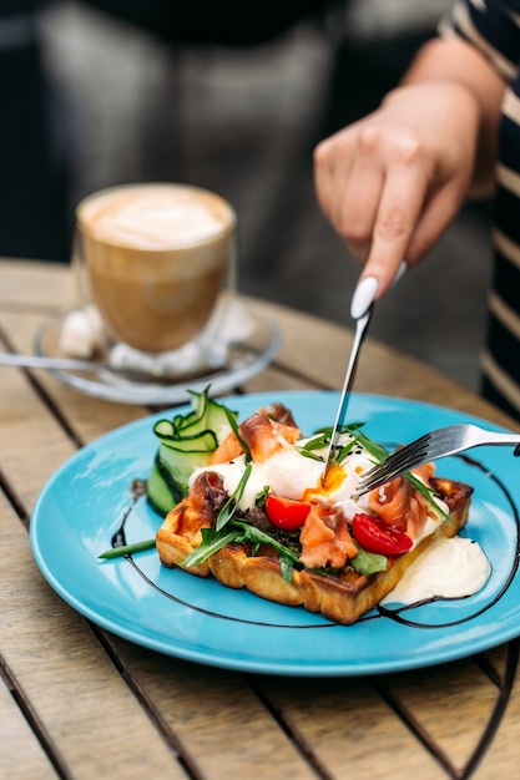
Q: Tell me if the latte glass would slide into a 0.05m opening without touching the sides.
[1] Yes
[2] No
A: 2
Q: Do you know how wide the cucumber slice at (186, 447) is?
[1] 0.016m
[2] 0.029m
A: 2
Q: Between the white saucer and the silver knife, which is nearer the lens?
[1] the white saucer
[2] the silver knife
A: 2
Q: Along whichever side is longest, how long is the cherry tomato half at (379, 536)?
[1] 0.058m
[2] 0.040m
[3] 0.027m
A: 3
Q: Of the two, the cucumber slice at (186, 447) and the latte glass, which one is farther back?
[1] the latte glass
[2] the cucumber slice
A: 1
